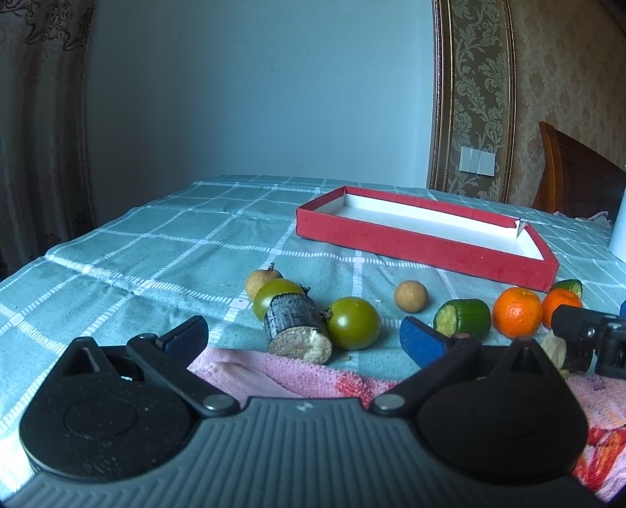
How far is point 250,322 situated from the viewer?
198mm

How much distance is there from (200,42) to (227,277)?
2.985ft

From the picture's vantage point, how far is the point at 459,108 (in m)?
0.83

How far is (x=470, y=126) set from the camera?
853mm

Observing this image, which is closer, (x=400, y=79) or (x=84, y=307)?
(x=84, y=307)

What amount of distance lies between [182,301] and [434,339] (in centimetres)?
18.5

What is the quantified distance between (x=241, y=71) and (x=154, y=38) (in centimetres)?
36.3

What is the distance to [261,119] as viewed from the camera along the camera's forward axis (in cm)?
87.2

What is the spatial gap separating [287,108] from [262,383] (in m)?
0.90

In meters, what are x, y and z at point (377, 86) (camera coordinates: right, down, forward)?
(0.246, -0.544, 0.853)

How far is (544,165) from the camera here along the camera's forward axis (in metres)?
0.99

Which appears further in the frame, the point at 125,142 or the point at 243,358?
the point at 125,142

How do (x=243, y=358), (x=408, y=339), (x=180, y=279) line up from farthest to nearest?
(x=180, y=279), (x=243, y=358), (x=408, y=339)

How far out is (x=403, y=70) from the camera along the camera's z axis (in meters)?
0.83

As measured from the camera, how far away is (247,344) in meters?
0.18

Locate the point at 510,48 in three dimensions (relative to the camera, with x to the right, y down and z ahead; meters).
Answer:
(0.829, -0.800, 0.736)

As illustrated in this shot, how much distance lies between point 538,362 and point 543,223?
0.69m

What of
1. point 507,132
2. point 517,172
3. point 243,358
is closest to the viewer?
point 243,358

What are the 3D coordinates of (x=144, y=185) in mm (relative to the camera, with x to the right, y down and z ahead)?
(-564, -220, 900)

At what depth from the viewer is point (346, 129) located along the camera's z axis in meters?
0.90

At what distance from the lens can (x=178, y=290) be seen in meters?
0.23

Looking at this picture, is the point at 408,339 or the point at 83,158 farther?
the point at 83,158

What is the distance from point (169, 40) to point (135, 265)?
2.990ft
